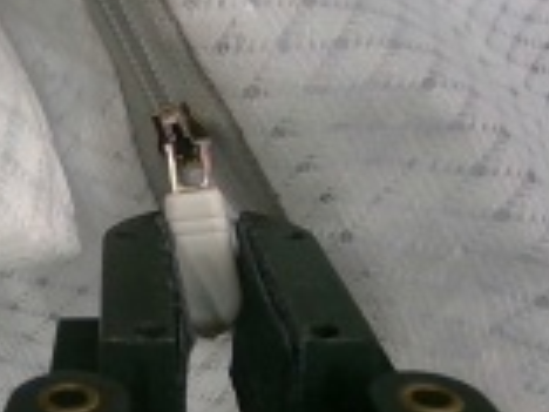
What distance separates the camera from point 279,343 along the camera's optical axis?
0.262 ft

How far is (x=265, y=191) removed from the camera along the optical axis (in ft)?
0.37

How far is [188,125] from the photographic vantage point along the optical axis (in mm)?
100

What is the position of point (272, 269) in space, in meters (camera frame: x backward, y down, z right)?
(-0.088, 0.007, -0.001)

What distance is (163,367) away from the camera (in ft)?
0.24

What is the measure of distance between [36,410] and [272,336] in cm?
2.7

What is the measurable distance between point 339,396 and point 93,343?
0.087ft

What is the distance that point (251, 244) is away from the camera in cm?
9.4

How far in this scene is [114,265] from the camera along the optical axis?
3.40 inches

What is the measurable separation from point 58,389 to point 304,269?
0.106 ft

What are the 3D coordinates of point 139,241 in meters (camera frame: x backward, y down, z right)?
(-0.092, 0.004, -0.017)

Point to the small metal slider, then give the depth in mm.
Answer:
(184,146), 100 mm

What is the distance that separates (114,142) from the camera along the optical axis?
0.362ft

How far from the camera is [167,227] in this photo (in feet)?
0.31
